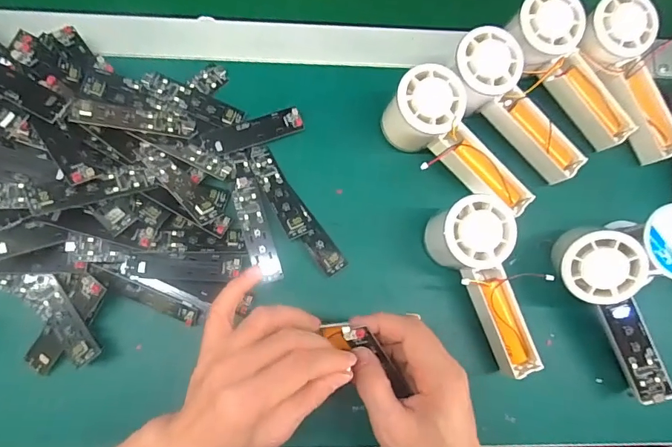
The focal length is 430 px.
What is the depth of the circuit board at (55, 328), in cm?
34.0
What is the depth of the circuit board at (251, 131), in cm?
38.6
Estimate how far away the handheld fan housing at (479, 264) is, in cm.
36.2
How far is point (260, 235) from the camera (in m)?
0.363
